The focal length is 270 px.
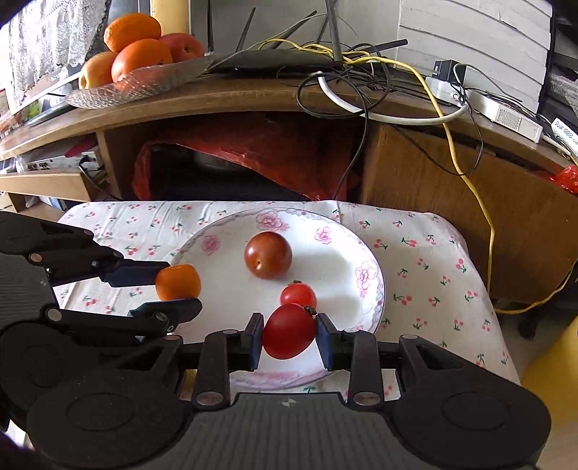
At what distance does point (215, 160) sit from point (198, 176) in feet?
0.136

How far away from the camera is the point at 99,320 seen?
0.093 metres

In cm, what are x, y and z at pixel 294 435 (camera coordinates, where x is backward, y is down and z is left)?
(-4.5, 3.6, -0.1)

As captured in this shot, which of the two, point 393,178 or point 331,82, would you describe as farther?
point 393,178

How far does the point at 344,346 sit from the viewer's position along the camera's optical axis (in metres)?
0.096

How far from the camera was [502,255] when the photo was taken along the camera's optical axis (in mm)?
307

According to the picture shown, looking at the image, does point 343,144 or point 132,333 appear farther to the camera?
point 343,144

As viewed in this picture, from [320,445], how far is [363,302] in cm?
17.2

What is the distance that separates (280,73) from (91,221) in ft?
1.044

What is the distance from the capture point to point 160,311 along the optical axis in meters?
0.133

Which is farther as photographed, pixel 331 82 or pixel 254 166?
pixel 254 166

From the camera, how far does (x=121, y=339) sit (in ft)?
0.327

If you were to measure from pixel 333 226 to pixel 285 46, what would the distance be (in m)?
0.426

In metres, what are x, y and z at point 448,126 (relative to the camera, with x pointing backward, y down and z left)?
(-0.230, -0.139, -0.170)

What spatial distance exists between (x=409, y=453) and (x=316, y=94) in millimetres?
285

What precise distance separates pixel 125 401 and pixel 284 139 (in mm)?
388

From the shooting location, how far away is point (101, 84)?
23.3cm

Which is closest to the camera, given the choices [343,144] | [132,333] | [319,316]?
[132,333]

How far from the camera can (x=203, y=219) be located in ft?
0.979

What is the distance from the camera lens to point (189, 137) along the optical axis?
14.46 inches

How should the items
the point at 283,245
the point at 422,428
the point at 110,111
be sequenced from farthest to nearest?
1. the point at 110,111
2. the point at 283,245
3. the point at 422,428

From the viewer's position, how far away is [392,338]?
0.203 metres

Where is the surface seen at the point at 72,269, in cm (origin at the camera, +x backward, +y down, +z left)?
(-11.3, 0.8, 12.2)
